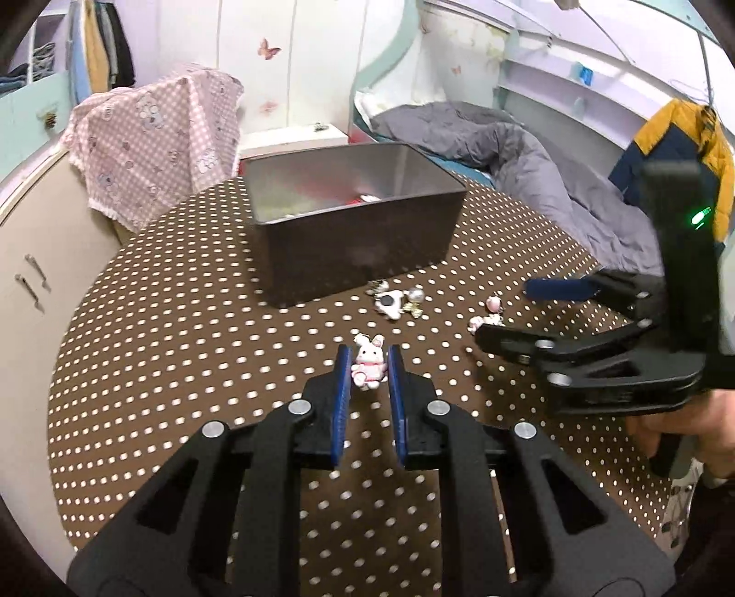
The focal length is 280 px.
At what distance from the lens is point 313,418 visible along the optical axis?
7.4 cm

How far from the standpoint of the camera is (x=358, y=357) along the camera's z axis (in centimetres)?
13.0

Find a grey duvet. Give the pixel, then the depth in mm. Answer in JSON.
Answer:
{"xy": [528, 156], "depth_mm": 798}

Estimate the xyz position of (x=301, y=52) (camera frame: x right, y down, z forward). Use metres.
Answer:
(-0.365, -1.244, 1.113)

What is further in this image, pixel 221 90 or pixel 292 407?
pixel 221 90

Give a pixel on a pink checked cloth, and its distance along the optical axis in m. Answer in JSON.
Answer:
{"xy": [156, 138], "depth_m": 0.605}

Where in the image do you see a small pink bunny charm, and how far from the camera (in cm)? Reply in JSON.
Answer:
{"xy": [369, 365], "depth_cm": 12.7}

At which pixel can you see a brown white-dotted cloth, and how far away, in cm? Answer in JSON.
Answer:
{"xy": [184, 368], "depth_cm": 14.0}

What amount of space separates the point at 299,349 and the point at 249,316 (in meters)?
0.04

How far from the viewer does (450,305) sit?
19.8 centimetres

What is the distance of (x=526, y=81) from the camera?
1.37 m

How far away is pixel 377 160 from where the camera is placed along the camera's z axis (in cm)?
23.5

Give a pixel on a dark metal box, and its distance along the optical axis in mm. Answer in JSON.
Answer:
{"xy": [354, 230], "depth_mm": 161}

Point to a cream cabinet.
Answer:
(37, 257)

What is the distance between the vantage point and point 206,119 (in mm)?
657

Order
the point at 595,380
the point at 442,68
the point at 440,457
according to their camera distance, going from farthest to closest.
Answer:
the point at 442,68, the point at 595,380, the point at 440,457

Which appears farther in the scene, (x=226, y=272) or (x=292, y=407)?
(x=226, y=272)

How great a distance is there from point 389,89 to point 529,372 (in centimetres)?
178.1

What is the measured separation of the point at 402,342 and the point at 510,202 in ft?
0.88

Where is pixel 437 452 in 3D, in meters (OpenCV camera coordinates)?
(0.018, 0.044, 0.064)

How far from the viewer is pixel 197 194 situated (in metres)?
0.27

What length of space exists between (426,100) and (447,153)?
2.606 feet

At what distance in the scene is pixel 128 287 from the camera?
17.3 cm
